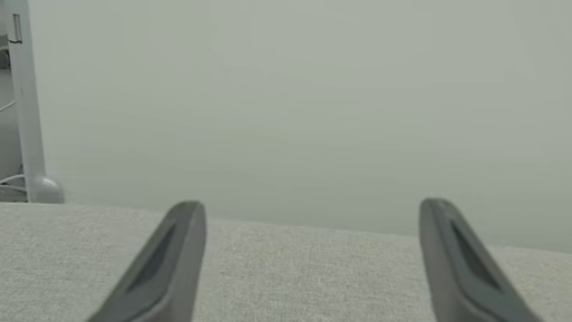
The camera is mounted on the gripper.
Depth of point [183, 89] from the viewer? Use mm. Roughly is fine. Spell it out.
six hundred fifty-seven millimetres
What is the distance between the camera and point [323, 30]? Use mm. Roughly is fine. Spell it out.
six hundred twelve millimetres
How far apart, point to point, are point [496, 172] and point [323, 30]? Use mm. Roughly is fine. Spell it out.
two hundred seventy-nine millimetres
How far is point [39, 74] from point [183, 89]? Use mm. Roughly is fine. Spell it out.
one hundred seventy-nine millimetres
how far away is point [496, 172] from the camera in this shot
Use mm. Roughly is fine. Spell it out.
six hundred seventy-three millimetres
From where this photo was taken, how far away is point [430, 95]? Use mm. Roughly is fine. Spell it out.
six hundred thirty-six millimetres
